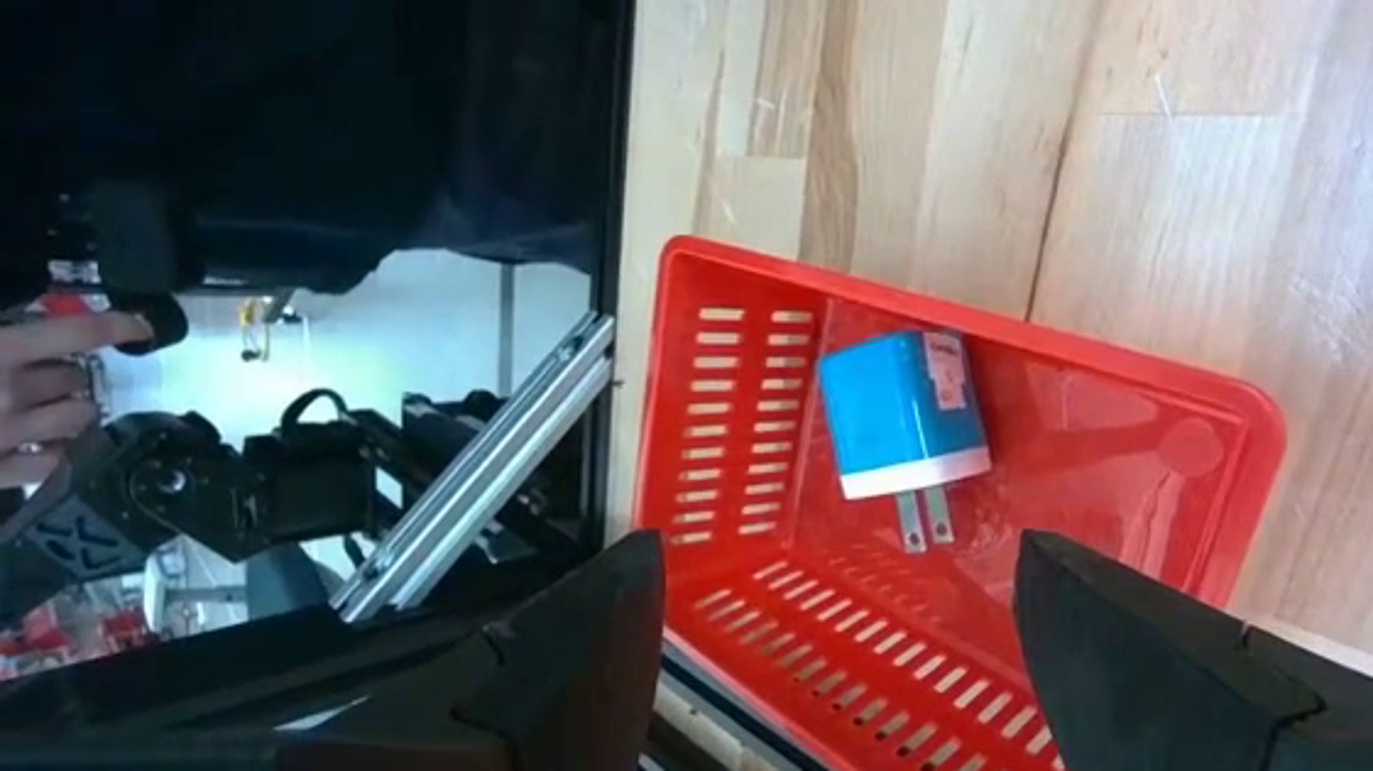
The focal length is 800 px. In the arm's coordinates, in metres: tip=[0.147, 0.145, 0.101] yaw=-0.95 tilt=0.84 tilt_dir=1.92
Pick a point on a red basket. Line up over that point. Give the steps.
Red basket: pixel (850, 632)
Going straight down, the gripper lands at: (1169, 470)
Error right in the picture ≈ -0.077 m
Error up in the picture ≈ -0.057 m
Picture right, in the arm's axes = (cos(yaw), sin(yaw)) = (cos(-0.95), sin(-0.95)) = (0.582, -0.813)
Picture up, in the arm's axes = (-sin(yaw), cos(yaw)) = (0.813, 0.582)
Move = error right * picture right + error up * picture up = -0.077 * (0.582, -0.813) + (-0.057) * (0.813, 0.582) = (-0.091, 0.029) m
Target = tip + move = (0.147, 0.145) + (-0.091, 0.029) = (0.056, 0.174) m
Distance to move = sqrt((-0.091)^2 + 0.029^2) = 0.096 m
Lined up to begin with (within 0.02 m)? 0.096 >= 0.02, so no
